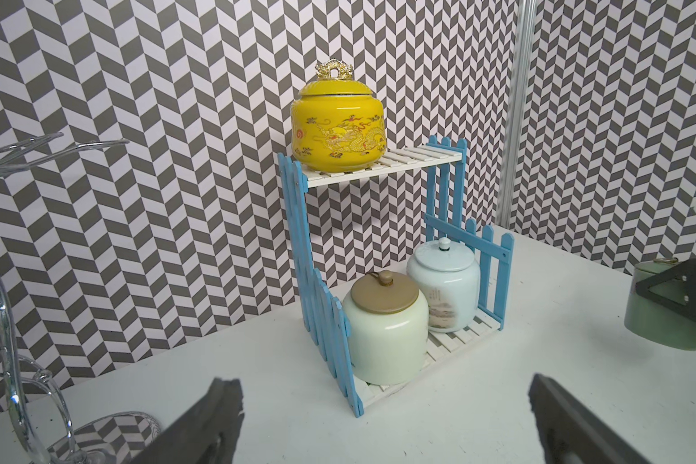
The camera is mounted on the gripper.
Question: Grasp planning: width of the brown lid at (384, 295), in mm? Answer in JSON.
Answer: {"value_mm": 59}

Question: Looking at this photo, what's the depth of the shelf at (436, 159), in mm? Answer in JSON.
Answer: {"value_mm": 490}

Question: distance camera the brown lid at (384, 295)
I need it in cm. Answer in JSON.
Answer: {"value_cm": 42.1}

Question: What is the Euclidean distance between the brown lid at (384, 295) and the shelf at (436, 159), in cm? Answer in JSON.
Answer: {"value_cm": 22.1}

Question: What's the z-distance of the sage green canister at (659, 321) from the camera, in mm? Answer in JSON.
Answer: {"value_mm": 383}

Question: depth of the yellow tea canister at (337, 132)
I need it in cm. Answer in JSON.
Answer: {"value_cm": 37.3}

